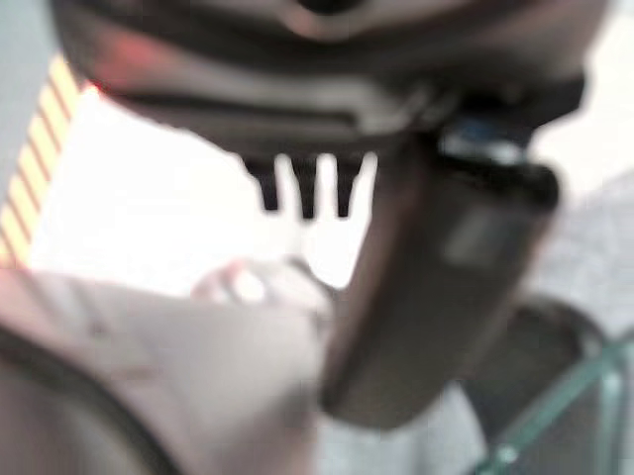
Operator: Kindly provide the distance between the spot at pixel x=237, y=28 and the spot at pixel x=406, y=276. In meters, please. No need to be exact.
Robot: 0.05 m.
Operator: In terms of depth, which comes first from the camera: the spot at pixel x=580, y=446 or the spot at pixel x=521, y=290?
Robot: The spot at pixel x=521, y=290.
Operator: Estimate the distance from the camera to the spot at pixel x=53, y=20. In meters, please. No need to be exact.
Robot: 0.04 m.
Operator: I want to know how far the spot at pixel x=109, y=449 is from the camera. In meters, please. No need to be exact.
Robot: 0.12 m.
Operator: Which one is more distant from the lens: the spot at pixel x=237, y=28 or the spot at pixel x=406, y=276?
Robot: The spot at pixel x=406, y=276.
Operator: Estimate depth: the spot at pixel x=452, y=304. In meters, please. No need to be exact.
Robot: 0.06 m.
